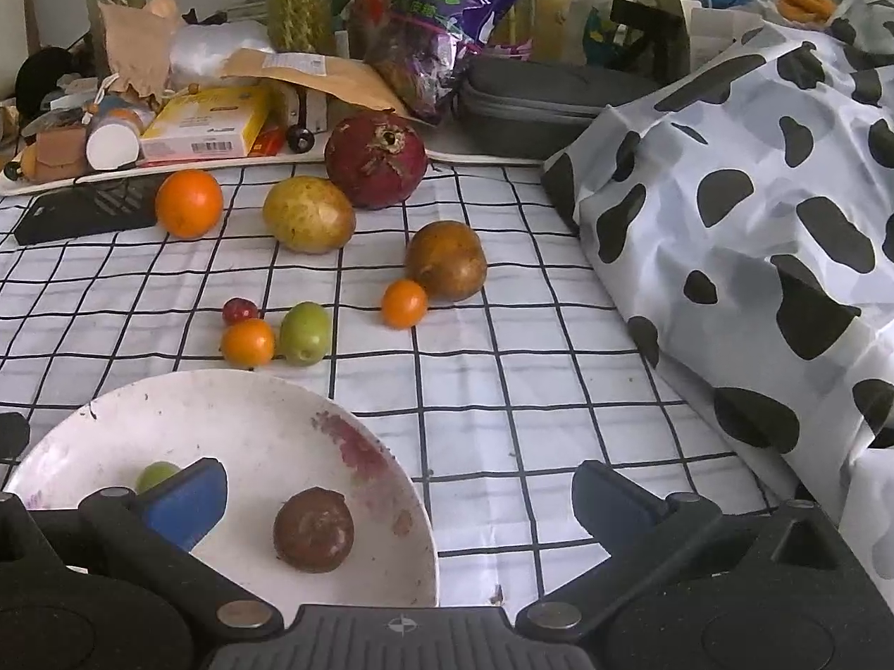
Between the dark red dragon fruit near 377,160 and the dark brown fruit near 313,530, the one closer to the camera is the dark brown fruit.
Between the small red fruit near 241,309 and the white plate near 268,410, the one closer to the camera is the white plate.
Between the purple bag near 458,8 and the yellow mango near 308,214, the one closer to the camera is the yellow mango.
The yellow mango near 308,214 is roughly 2.4 inches across.
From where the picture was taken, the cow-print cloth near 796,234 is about 10.5 inches away.
